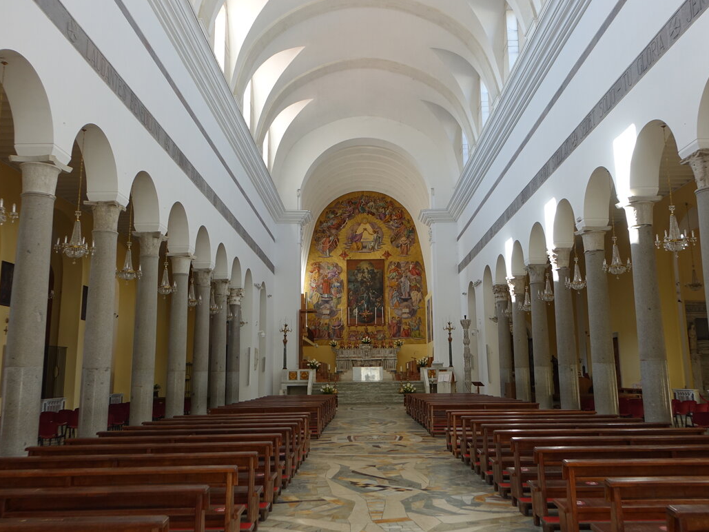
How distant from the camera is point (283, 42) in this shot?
64.1ft

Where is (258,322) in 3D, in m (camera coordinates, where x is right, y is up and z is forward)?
(-3.48, -2.03, 23.63)

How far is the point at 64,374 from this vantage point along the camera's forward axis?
1720cm

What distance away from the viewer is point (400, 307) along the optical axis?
35.8 metres

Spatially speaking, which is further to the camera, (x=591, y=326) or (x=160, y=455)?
(x=591, y=326)

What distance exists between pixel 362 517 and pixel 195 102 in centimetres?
1034

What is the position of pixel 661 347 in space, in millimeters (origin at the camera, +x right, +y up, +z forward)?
(4695, -1250, 9789)

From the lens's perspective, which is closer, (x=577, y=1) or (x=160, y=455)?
(x=160, y=455)

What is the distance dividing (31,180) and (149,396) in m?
5.06

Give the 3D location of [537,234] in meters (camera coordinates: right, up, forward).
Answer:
(4.37, 0.75, 15.30)

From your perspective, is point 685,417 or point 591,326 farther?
point 685,417

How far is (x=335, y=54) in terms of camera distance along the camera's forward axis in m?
22.4

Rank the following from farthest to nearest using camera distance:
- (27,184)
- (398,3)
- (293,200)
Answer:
1. (293,200)
2. (398,3)
3. (27,184)

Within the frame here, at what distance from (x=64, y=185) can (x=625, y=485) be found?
48.0ft

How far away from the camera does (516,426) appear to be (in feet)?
26.6

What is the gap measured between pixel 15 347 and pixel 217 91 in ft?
30.8

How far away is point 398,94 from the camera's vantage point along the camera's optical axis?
25.7 meters

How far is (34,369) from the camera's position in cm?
738

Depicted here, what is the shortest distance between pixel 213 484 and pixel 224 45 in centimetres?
1435

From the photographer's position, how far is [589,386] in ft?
69.2

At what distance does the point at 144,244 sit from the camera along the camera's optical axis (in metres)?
11.7

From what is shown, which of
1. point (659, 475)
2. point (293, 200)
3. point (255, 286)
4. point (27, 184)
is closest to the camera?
point (659, 475)

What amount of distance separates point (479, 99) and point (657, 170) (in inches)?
482
